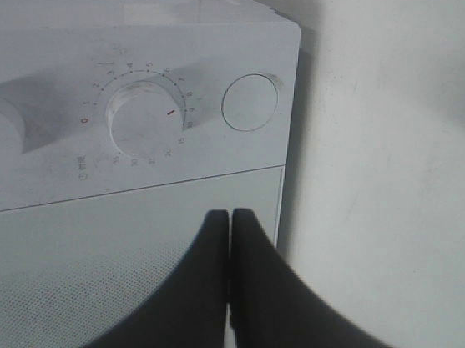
Hey, how would you shift the round button at (251, 98) so it ends up where the round white knob at (145, 118) is? Use the camera's left/right, up/down and forward/back.
(1) 5 centimetres right, 1 centimetre down, 4 centimetres back
(2) 5 centimetres left, 1 centimetre down, 4 centimetres back
(2)

Given a maximum jaw aperture of 6.3 centimetres, is the round white knob too wide to be grasped between the jaws?
(1) Yes
(2) No
(2)

